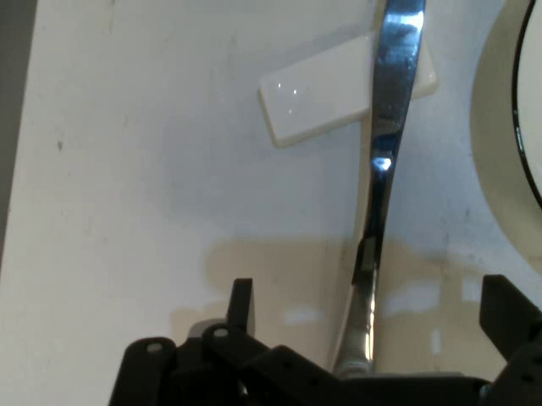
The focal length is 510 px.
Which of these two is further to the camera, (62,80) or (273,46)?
(62,80)

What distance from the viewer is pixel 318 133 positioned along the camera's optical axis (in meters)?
0.234

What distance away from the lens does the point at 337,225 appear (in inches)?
9.33

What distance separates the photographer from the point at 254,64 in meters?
0.245

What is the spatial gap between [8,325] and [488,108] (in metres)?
0.265

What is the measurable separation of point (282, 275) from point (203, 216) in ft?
0.159

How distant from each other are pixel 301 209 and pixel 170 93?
88 mm

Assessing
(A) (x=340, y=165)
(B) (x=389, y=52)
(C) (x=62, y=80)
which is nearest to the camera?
(B) (x=389, y=52)

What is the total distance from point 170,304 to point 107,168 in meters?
0.077

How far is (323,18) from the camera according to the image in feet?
0.778

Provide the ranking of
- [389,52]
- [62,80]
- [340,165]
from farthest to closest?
[62,80] → [340,165] → [389,52]

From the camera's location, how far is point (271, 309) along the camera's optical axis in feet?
0.804

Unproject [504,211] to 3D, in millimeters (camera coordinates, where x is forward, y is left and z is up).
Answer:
(220, -99, -4)

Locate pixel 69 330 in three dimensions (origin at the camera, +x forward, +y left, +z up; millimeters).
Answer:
(271, 106, -67)

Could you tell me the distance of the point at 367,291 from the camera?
0.752 feet

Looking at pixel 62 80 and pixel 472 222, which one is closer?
pixel 472 222

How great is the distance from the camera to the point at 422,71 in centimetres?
21.5

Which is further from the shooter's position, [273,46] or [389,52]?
[273,46]

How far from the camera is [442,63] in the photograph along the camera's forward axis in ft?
0.739

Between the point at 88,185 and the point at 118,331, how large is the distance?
0.077m

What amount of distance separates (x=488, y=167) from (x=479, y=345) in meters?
0.077

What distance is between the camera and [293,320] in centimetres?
24.3

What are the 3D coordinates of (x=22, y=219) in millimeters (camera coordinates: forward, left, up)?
(277, 133, -9)
